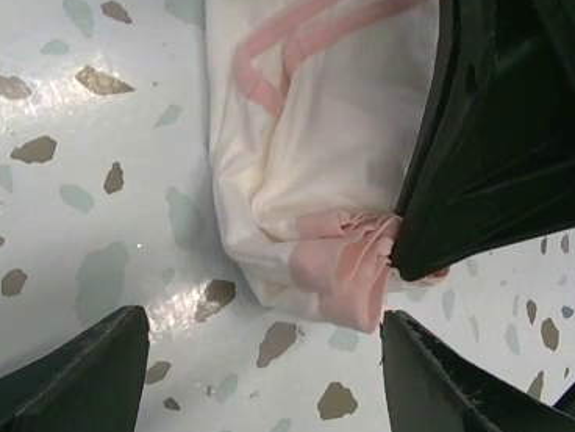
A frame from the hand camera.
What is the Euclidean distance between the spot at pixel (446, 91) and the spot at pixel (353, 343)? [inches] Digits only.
4.3
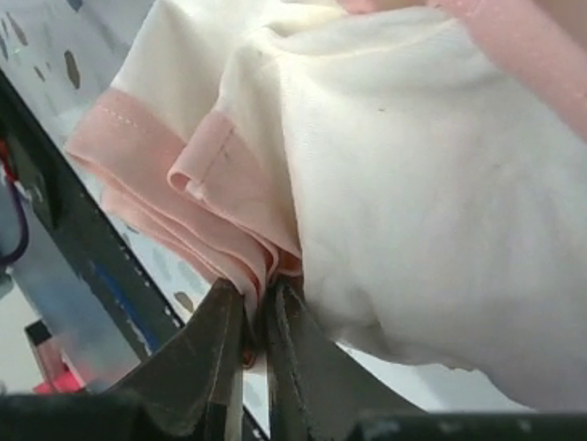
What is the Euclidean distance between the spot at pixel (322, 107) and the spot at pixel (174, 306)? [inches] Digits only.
8.5
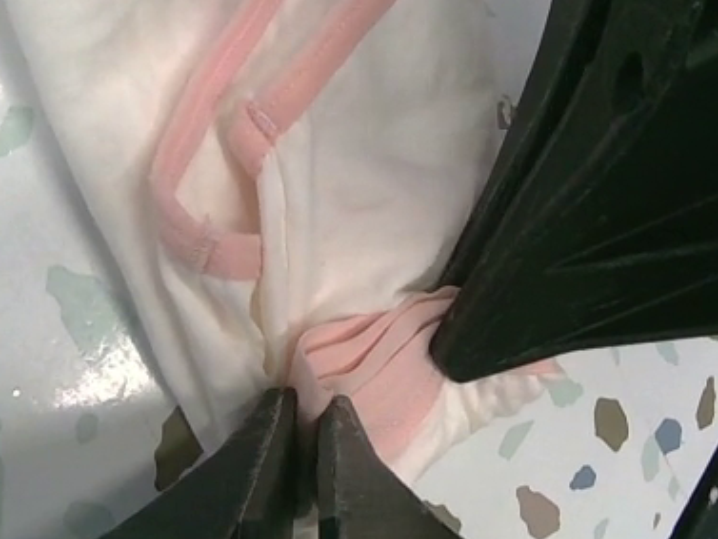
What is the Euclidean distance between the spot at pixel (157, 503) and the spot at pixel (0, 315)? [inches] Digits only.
2.2
